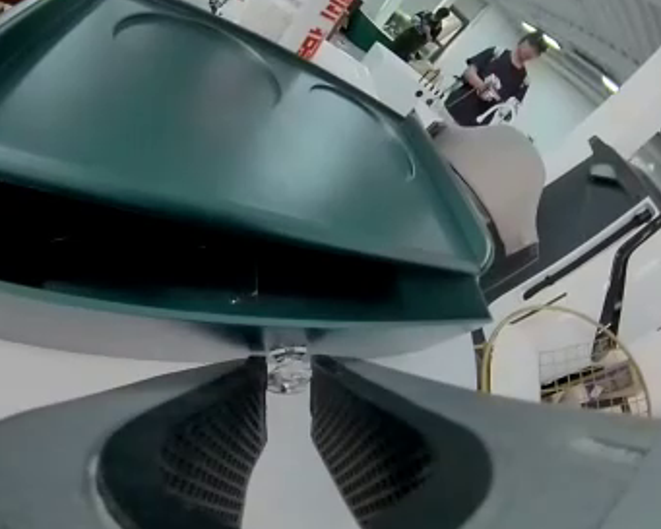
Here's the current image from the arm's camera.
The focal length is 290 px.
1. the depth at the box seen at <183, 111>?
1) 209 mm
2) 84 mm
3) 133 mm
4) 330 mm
2)
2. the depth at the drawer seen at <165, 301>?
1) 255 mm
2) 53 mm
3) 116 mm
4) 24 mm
3)
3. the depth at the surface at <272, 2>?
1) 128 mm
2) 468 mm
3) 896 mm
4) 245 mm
1)
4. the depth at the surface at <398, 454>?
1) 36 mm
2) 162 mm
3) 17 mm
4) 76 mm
4)
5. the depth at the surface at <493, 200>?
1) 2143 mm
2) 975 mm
2)
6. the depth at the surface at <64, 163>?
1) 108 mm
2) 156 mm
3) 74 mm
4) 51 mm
4)
